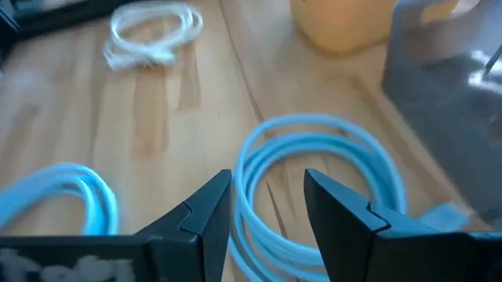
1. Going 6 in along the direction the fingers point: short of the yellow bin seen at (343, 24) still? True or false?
True
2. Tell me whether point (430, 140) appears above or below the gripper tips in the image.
Point (430, 140) appears above the gripper tips in the image.
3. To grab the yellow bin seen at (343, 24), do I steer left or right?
Right, as far as I can tell.
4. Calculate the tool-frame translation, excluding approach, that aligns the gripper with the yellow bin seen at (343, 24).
The gripper should go 3.5 in right and 3.0 in up.
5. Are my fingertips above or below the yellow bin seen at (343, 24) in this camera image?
In the camera image, the fingertips are below the yellow bin seen at (343, 24).
